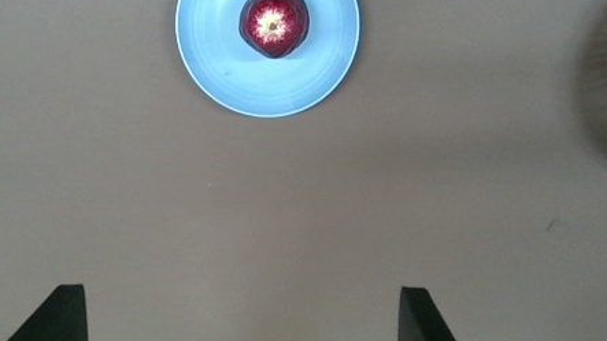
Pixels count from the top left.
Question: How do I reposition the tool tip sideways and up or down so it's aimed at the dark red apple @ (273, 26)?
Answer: 0.3 inches right and 4.7 inches up should do it.

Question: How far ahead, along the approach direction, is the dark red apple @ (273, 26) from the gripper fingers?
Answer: 14.2 inches ahead.

